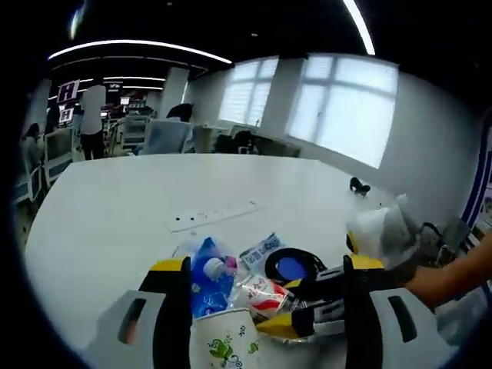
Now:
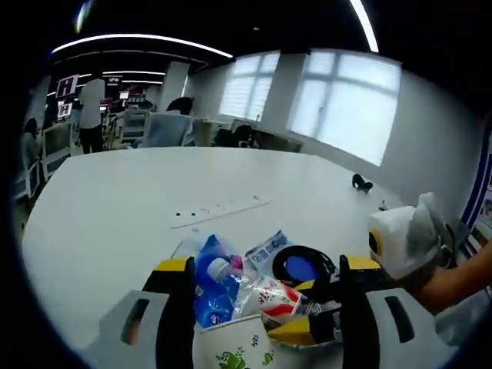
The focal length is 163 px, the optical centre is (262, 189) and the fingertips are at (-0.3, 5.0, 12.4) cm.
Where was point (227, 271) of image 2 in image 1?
[221, 269]
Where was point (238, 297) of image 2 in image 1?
[231, 294]
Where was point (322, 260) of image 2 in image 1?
[313, 262]
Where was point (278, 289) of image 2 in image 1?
[266, 286]
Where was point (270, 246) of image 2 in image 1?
[263, 248]
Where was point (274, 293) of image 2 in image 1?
[262, 289]
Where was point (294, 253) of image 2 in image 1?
[286, 255]
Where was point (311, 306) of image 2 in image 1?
[297, 302]
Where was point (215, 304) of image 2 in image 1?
[211, 300]
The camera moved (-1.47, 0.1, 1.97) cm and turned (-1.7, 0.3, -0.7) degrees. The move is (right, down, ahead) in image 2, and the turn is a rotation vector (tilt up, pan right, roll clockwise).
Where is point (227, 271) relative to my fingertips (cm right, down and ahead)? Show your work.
In image 1: (221, 269)
Lens distortion: too large to triangulate
Depth by eye ≈ 18.3 cm
Right of the camera ≈ -4.4 cm
Down from the camera ≈ 10.3 cm
From the fingertips = (right, down, depth) - fingertips = (-4.4, 10.3, 18.3) - (-0.3, 5.0, 12.4) = (-4.1, 5.3, 5.9) cm
Would the fingertips close on that exact spot? no
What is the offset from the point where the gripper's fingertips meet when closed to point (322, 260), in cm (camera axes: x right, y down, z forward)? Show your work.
In image 1: (313, 262)
Lens distortion: too large to triangulate
Depth by eye ≈ 25.8 cm
Right of the camera ≈ 10.8 cm
Down from the camera ≈ 12.8 cm
From the fingertips = (right, down, depth) - fingertips = (10.8, 12.8, 25.8) - (-0.3, 5.0, 12.4) = (11.1, 7.8, 13.4) cm
Would the fingertips close on that exact spot? no
